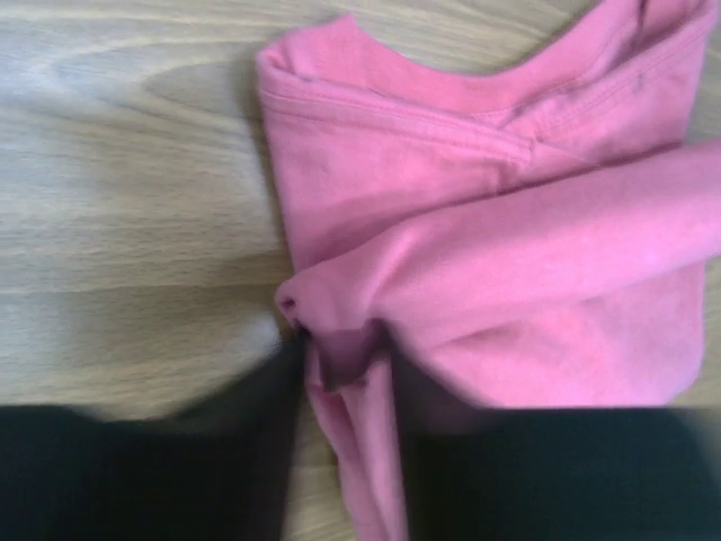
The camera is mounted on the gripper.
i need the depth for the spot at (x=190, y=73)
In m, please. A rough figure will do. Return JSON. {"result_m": 0.14}
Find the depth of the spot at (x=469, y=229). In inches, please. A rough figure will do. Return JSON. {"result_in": 6}
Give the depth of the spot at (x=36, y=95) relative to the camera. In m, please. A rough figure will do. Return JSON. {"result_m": 0.12}
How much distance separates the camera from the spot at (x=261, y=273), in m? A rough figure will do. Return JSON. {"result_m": 0.17}
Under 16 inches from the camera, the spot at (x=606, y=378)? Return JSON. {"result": true}
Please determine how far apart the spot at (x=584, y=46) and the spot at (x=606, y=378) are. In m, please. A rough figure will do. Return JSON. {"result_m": 0.16}
